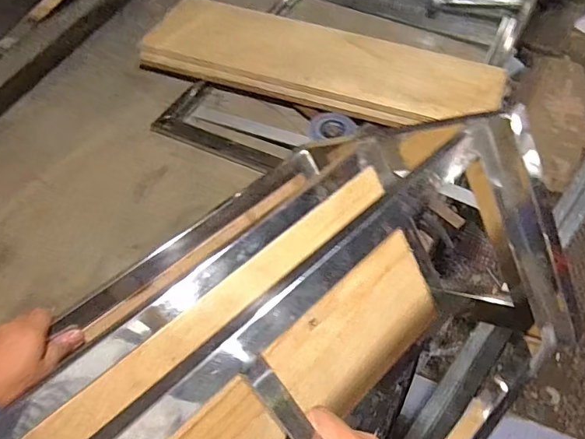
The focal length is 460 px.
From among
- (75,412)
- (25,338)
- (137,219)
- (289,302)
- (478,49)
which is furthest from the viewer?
(478,49)

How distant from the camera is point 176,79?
123.2 centimetres

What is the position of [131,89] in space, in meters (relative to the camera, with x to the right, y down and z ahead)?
(-0.387, -0.313, 1.226)

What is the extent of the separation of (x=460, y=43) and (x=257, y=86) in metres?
0.608

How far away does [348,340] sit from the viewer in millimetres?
566

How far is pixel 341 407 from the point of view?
564mm

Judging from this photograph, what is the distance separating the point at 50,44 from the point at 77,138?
0.311 meters

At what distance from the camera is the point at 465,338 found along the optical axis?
1.543m

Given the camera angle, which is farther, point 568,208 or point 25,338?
point 568,208

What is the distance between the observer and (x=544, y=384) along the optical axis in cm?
144.9

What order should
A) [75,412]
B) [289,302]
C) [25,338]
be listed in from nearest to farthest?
[289,302] → [75,412] → [25,338]

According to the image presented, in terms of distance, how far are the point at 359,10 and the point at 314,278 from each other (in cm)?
125.3

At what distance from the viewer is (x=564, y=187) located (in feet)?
6.261

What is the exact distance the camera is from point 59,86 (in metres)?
1.227

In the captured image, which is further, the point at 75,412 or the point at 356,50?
the point at 356,50

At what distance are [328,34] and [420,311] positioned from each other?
79.0 centimetres

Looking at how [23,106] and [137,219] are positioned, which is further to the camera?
[23,106]

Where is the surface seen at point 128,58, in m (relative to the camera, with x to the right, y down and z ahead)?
(-0.410, -0.405, 1.285)

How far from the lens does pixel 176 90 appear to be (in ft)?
3.967

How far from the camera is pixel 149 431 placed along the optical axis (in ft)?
0.942

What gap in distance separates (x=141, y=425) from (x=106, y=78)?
1131 mm

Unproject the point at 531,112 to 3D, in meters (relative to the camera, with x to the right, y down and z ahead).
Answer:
(1.268, -0.562, 2.354)

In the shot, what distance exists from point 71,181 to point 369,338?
2.508ft
